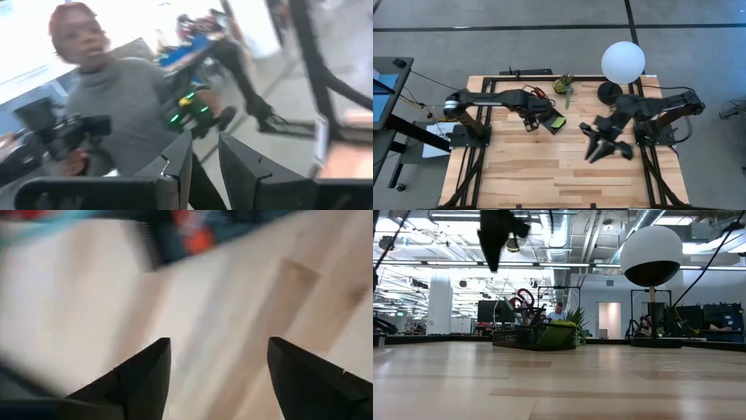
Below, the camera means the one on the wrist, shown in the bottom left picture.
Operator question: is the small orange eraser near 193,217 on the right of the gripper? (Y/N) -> N
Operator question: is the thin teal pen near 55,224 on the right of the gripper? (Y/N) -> N
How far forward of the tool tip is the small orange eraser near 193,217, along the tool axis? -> The fingertips would draw level with the small orange eraser near 193,217 after a forward move of 0.153 m.
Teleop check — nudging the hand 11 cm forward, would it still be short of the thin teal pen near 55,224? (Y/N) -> Y
